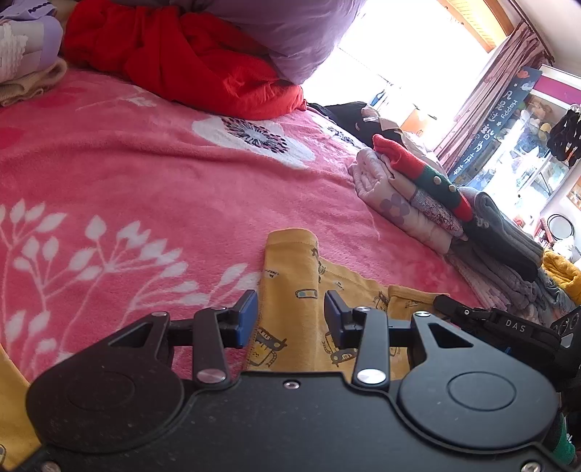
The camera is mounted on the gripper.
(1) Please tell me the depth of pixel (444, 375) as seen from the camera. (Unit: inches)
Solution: It's roughly 2.1 inches from the lens.
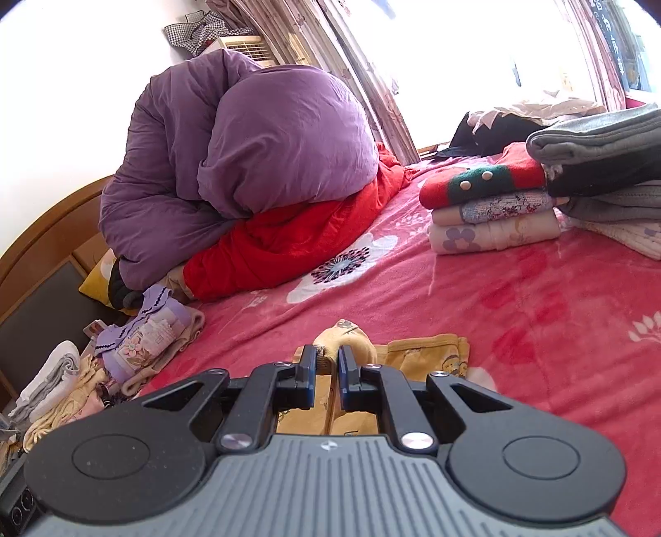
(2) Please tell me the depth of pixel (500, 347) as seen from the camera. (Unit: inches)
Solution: It's roughly 10.6 inches from the lens.
